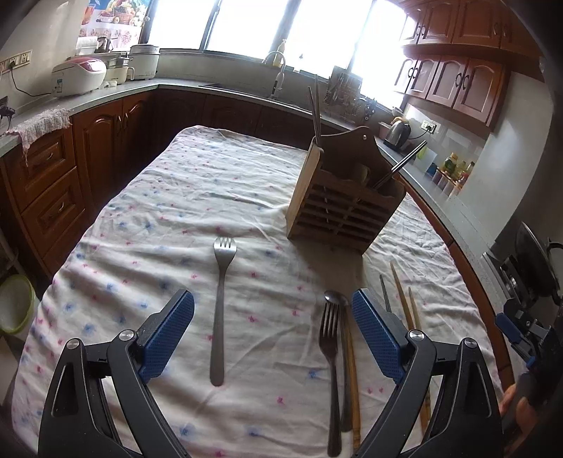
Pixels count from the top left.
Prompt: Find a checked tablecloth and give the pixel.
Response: I'd need a view that shows the checked tablecloth, and this one doesn't.

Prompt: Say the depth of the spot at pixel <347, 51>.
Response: About 135.9 cm

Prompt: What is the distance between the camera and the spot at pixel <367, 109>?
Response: About 139.8 cm

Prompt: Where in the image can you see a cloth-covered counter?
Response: <169, 197>

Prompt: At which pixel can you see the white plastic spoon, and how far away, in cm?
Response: I can't answer that: there isn't a white plastic spoon in the photo.

